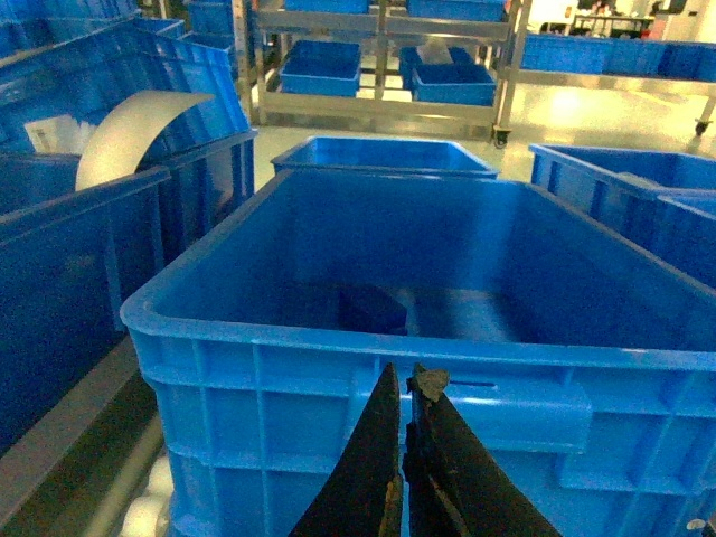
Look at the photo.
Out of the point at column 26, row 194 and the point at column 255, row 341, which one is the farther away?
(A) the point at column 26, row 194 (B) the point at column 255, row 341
A
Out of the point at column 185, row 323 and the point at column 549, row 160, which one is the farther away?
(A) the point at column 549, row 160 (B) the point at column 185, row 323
A
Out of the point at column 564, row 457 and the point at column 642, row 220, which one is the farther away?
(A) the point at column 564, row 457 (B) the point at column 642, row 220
B
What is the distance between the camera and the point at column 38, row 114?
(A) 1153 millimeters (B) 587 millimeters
B
